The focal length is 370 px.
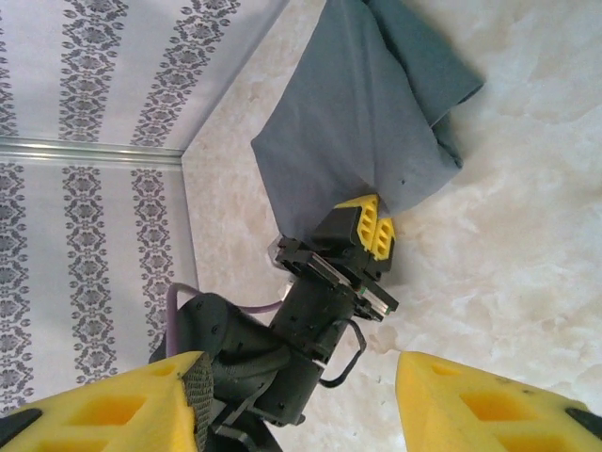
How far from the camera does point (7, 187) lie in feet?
2.30

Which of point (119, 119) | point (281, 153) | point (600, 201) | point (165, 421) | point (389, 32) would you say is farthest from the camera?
point (119, 119)

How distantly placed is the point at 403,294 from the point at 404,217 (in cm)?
7.1

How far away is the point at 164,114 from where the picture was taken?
0.73 m

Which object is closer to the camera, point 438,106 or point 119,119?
point 438,106

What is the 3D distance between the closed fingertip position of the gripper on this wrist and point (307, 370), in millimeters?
191

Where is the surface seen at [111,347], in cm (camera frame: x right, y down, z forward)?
(-37.8, 23.3, 73.1)

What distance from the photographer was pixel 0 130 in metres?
0.67

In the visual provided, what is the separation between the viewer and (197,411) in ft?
0.27

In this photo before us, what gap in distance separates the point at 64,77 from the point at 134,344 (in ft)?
1.67

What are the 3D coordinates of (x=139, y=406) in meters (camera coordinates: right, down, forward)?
(-0.031, 0.033, 0.069)

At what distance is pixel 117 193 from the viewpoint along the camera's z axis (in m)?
0.81

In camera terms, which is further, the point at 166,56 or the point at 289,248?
the point at 166,56

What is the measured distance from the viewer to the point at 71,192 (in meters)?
0.76

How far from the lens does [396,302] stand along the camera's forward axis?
31.3 centimetres

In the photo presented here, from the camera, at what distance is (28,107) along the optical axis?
2.063 ft

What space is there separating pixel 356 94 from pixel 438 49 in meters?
0.09

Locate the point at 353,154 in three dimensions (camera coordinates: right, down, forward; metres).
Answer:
(0.052, -0.075, 0.369)

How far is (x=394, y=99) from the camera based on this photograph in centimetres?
31.4

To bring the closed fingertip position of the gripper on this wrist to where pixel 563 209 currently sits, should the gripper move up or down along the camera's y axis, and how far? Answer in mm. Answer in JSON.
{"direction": "up", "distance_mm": 48}

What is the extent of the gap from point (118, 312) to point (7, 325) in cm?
18.2

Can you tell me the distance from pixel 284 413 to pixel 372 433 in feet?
0.56

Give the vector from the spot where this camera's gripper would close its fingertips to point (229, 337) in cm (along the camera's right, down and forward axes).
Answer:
(-4.2, 2.8, 12.3)

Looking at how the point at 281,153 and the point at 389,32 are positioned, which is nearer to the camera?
the point at 389,32

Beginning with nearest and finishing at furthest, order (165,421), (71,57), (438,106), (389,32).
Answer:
(165,421), (438,106), (389,32), (71,57)

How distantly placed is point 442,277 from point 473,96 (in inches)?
5.66

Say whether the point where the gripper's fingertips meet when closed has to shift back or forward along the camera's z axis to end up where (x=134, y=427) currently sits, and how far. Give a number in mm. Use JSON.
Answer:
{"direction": "back", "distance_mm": 34}
